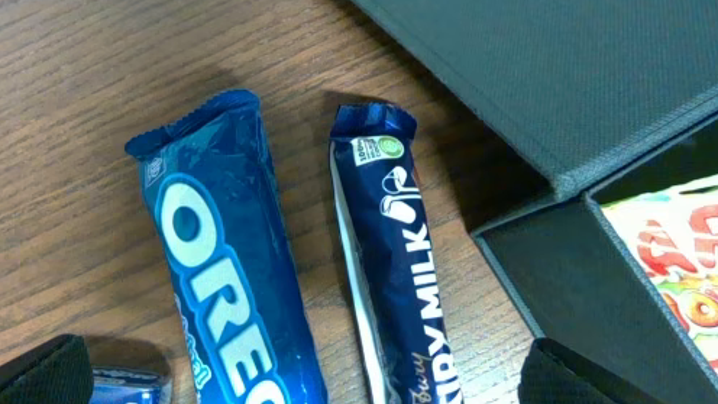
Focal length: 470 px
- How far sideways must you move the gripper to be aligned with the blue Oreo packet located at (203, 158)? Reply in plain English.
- With respect to the gripper tips, the lateral displacement of the blue Oreo packet located at (203, 158) is 3.3 centimeters to the left.
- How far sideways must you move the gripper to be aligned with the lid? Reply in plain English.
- With respect to the gripper tips, the lateral displacement of the lid is 7.8 centimeters to the right.
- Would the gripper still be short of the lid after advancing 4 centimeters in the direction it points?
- Yes
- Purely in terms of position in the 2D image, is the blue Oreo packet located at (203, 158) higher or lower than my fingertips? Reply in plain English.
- The blue Oreo packet located at (203, 158) is higher in the 2D image.
